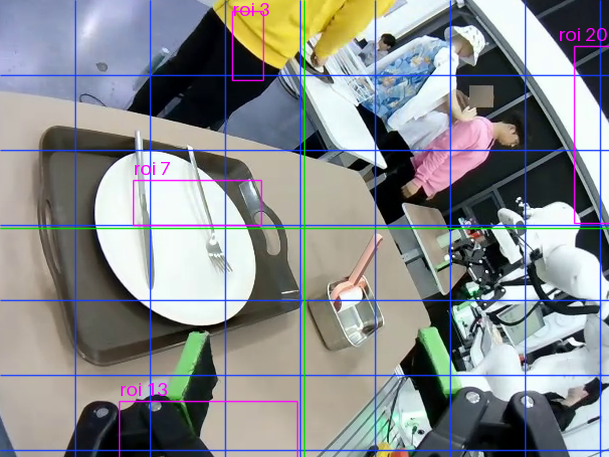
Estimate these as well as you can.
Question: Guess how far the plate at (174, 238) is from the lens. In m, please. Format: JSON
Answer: {"answer_m": 0.46}

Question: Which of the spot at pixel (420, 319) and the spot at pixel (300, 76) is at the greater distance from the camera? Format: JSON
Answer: {"answer": "spot at pixel (300, 76)"}

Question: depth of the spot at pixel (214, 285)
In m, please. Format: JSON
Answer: {"answer_m": 0.48}

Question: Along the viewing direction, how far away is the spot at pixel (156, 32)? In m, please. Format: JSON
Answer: {"answer_m": 2.16}

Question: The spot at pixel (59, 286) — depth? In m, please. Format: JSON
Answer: {"answer_m": 0.31}

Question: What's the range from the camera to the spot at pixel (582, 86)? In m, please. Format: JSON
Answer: {"answer_m": 2.85}

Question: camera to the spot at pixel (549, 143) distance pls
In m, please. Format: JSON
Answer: {"answer_m": 3.25}

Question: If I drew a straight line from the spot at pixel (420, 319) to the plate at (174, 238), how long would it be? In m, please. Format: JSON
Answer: {"answer_m": 0.86}

